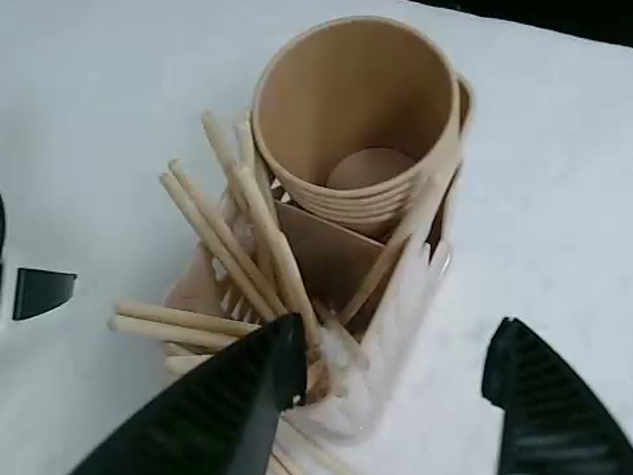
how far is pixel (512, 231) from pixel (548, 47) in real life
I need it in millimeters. approx 144 millimeters
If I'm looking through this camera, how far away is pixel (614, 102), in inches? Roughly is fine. The depth is 15 inches.
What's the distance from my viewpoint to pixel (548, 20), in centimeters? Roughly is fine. Depth: 74 centimeters.
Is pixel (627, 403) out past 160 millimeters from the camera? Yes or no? yes
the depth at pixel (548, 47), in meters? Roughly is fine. Somewhere near 0.41 meters.
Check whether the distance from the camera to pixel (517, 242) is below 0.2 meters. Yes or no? no
